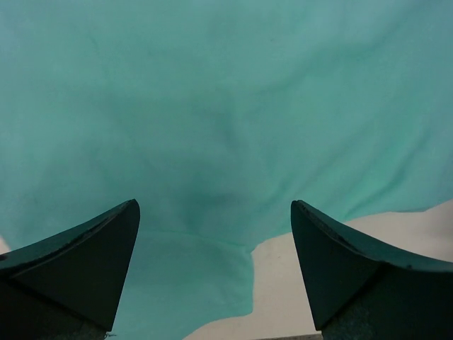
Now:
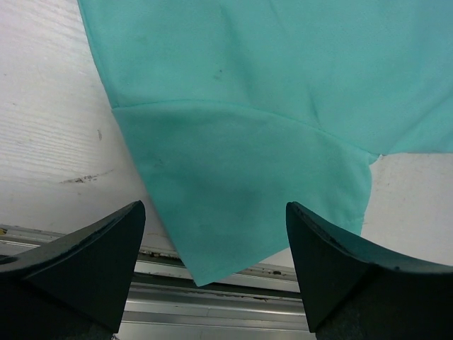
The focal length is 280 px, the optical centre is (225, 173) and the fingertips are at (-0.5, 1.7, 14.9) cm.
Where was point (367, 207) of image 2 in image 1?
[253, 289]
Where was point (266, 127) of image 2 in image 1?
[154, 241]
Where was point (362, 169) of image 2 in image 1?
[241, 259]
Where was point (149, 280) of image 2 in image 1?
out of view
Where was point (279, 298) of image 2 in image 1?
out of view
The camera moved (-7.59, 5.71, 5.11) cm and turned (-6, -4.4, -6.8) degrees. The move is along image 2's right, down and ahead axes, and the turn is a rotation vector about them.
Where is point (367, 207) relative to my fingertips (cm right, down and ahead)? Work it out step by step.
In image 1: (253, 289)
Lens distortion: small
With the camera's turn undone = (253, 289) rotated by (6, 4.4, 6.8) degrees = (262, 260)
Parallax in x = 262 − 367 = -105 px
Pixels from centre = 262 − 225 = 37 px
Depth = (focal length × move right − pixels from centre × move ahead) ÷ parallax = (280 × (-7.59) − 37 × 5.11) ÷ (-105) = (-2125.2 − 189.07) ÷ (-105) = -2314.27 ÷ (-105) = 22.0 cm
Right of the camera = (x − centre x) × depth ÷ focal length = (367 − 225) × 22.0 ÷ 280 = 11.2 cm
Down from the camera = (y − centre y) × depth ÷ focal length = (207 − 173) × 22.0 ÷ 280 = 2.7 cm
Offset = (right, down, depth) − fingertips = (11.2, 2.7, 22.0) − (-0.5, 1.7, 14.9) = (11.7, 1.0, 7.1) cm
Would closing now pinch that exact spot? no
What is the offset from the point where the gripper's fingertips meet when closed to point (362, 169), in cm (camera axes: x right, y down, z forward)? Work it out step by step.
In image 1: (241, 259)
Lens distortion: small
With the camera's turn undone = (241, 259) rotated by (6, 4.4, 6.8) degrees = (254, 231)
Parallax in x = 254 − 362 = -108 px
Pixels from centre = 254 − 225 = 29 px
Depth = (focal length × move right − pixels from centre × move ahead) ÷ parallax = (280 × (-7.59) − 29 × 5.11) ÷ (-108) = (-2125.2 − 148.19) ÷ (-108) = -2273.39 ÷ (-108) = 21.0 cm
Right of the camera ≈ 10.5 cm
Down from the camera ≈ -0.3 cm
Offset = (right, down, depth) − fingertips = (10.5, -0.3, 21.0) − (-0.5, 1.7, 14.9) = (11.0, -2.0, 6.1) cm
Would closing now pinch that exact spot? no
